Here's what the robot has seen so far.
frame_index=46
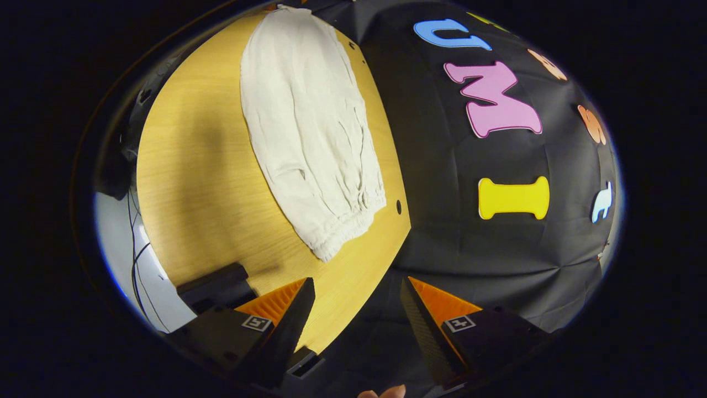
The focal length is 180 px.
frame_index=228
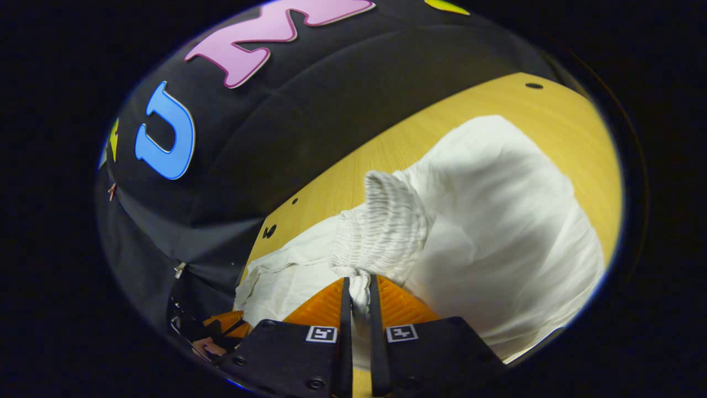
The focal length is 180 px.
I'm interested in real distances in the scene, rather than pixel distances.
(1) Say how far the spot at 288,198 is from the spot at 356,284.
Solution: approx. 45.8 centimeters
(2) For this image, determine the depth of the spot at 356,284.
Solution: approx. 12.1 centimeters
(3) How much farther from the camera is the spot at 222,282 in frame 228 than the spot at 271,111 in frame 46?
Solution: 33.0 centimeters
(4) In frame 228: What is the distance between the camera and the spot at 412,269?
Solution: approx. 13.3 centimeters
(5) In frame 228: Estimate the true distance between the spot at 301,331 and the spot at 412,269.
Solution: approx. 10.4 centimeters
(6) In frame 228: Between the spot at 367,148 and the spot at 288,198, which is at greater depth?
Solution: the spot at 288,198
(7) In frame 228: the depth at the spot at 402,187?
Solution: approx. 15.6 centimeters
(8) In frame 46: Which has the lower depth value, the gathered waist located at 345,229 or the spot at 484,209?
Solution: the gathered waist located at 345,229
